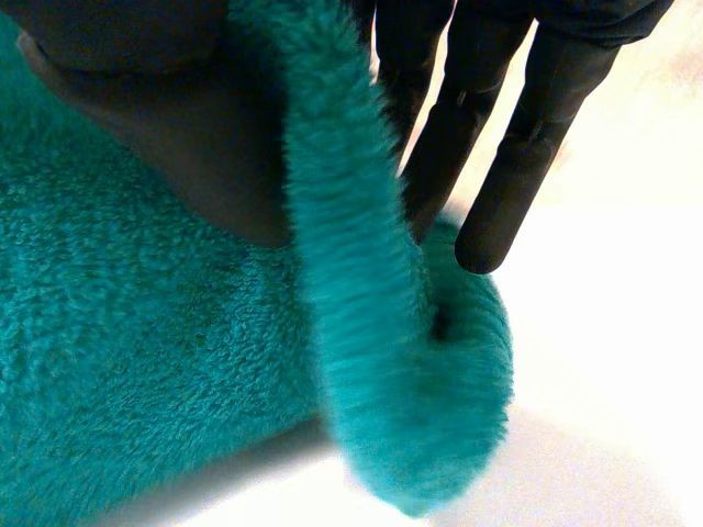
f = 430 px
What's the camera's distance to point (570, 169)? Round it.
52cm, roughly.

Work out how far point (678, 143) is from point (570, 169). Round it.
Around 11cm.

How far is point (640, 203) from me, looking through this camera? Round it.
The camera is 50cm from point (640, 203).

